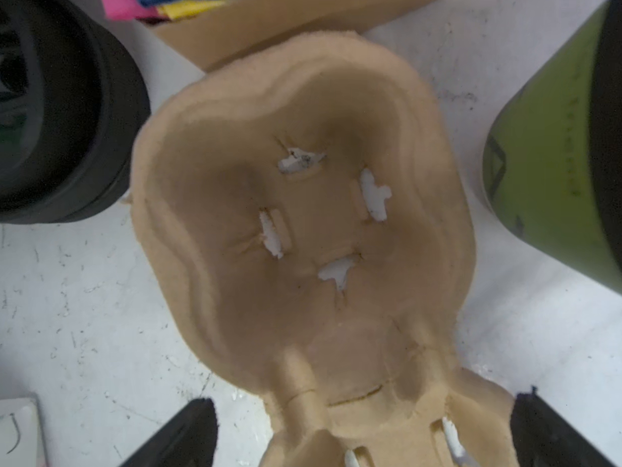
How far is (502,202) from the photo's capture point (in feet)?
0.36

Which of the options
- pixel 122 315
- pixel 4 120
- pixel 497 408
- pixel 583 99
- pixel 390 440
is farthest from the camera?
pixel 122 315

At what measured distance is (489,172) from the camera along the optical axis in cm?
11.9

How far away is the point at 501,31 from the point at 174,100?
135 millimetres

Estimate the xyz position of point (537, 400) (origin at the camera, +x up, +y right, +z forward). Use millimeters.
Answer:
(-40, 58, 80)

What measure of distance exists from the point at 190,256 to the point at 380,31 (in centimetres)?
11.7

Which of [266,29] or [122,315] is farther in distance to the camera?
[122,315]

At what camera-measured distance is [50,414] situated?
0.623 feet

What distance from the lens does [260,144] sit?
13.0cm

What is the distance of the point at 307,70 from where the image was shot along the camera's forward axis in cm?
10.5

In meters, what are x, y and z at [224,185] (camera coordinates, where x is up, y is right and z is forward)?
(0.018, -0.032, 0.137)

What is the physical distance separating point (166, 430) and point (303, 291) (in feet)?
0.24

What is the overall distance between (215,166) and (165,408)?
118 millimetres

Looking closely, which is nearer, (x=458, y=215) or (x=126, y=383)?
(x=458, y=215)

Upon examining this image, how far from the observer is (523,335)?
0.14 metres

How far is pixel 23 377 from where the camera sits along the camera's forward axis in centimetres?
19.0

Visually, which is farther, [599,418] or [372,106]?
[599,418]

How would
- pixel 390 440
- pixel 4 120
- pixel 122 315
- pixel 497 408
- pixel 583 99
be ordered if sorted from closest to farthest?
pixel 583 99, pixel 497 408, pixel 4 120, pixel 390 440, pixel 122 315

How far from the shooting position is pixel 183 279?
0.12 meters

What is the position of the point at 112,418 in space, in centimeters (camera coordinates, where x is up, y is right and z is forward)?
(-8.3, -9.4, 18.4)

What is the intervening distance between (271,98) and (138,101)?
0.08m

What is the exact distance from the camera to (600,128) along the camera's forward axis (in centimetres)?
4.2

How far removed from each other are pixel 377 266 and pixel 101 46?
137 millimetres
